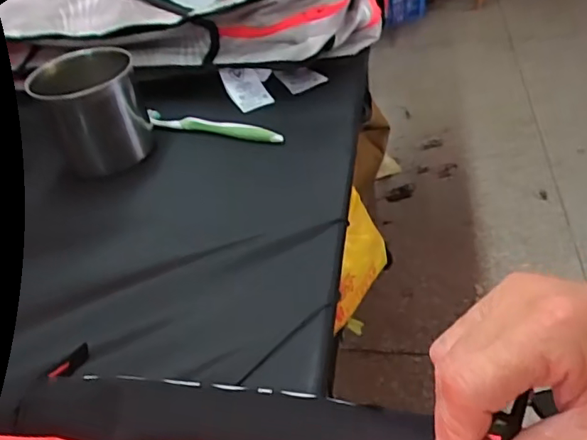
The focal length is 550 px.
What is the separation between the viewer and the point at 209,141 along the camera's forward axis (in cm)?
58.4

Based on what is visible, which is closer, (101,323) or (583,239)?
(101,323)

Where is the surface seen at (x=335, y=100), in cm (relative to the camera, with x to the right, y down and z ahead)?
(4.6, -13.1, 60.6)

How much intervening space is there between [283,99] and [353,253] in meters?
0.23

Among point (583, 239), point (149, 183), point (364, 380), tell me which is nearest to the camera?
point (149, 183)

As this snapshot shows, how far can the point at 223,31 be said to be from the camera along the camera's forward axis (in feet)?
2.04

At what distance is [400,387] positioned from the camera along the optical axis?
114.5 centimetres

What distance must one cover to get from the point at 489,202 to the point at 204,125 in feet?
3.82

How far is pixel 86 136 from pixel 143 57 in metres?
0.16

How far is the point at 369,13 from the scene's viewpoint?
0.67 m

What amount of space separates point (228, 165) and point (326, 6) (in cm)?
21.6

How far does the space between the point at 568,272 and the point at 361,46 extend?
0.99 metres

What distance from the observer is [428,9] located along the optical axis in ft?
8.45

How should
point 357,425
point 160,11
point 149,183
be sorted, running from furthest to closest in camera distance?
point 160,11 → point 149,183 → point 357,425

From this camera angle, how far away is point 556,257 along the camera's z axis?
4.589 ft

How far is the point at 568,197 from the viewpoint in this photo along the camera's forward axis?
1506 mm

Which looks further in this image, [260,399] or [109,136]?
[109,136]

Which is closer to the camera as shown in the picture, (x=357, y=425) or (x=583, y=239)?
(x=357, y=425)

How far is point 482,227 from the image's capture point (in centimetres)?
147.7

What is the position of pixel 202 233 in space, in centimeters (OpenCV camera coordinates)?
(-7.9, 1.2, 48.5)

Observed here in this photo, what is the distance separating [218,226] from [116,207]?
9.4 centimetres

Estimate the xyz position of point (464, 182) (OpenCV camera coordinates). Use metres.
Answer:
(0.502, -0.112, 1.624)

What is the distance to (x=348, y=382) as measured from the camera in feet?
3.82
